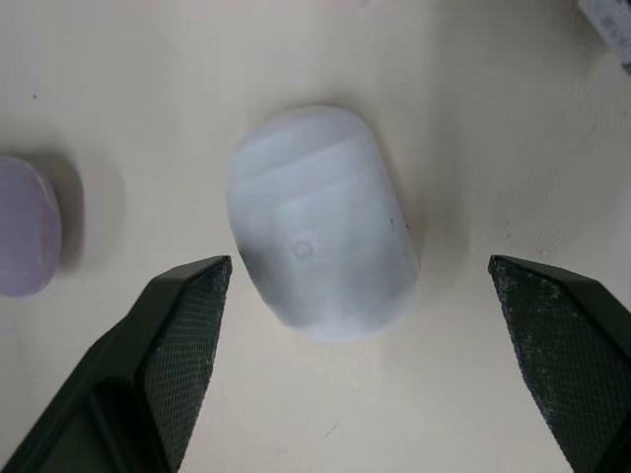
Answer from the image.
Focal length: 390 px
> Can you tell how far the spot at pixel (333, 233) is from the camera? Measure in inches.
around 4 inches
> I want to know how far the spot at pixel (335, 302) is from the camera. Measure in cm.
around 9 centimeters
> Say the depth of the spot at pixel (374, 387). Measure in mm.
around 119 millimeters
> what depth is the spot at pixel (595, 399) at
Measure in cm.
around 7 centimeters
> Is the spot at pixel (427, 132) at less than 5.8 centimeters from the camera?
nope
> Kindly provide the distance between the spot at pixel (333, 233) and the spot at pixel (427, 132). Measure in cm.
around 4 centimeters
